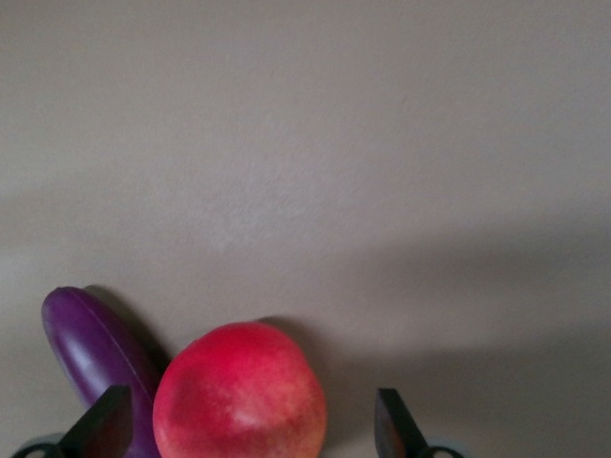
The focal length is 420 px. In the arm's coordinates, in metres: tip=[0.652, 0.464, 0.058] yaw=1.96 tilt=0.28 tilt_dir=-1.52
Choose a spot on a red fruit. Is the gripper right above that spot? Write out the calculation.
Red fruit: pixel (240, 410)
Going straight down, the gripper lands at: (256, 397)
Gap right in the image: about -0.005 m
Gap up in the image: about -0.003 m
Image right, in the arm's axes = (cos(yaw), sin(yaw)) = (cos(1.96), sin(1.96)) = (-0.379, 0.925)
Image up, in the arm's axes = (-sin(yaw), cos(yaw)) = (-0.925, -0.379)
Move = gap right * image right + gap up * image up = -0.005 * (-0.379, 0.925) + (-0.003) * (-0.925, -0.379) = (0.005, -0.003) m
Target = tip + move = (0.652, 0.464) + (0.005, -0.003) = (0.657, 0.461) m
Length of the move = sqrt(0.005^2 + (-0.003)^2) = 0.006 m
Lined up (within 0.02 m)? 0.006 < 0.02, so yes
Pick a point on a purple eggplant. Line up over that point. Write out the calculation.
Purple eggplant: pixel (100, 354)
Going straight down, the gripper lands at: (256, 397)
Gap right in the image: about -0.095 m
Gap up in the image: about 0.003 m
Image right, in the arm's axes = (cos(yaw), sin(yaw)) = (cos(1.96), sin(1.96)) = (-0.379, 0.925)
Image up, in the arm's axes = (-sin(yaw), cos(yaw)) = (-0.925, -0.379)
Move = gap right * image right + gap up * image up = -0.095 * (-0.379, 0.925) + 0.003 * (-0.925, -0.379) = (0.033, -0.089) m
Target = tip + move = (0.652, 0.464) + (0.033, -0.089) = (0.685, 0.375) m
Length of the move = sqrt(0.033^2 + (-0.089)^2) = 0.095 m
Lined up before moving (within 0.02 m)? 0.095 >= 0.02, so no
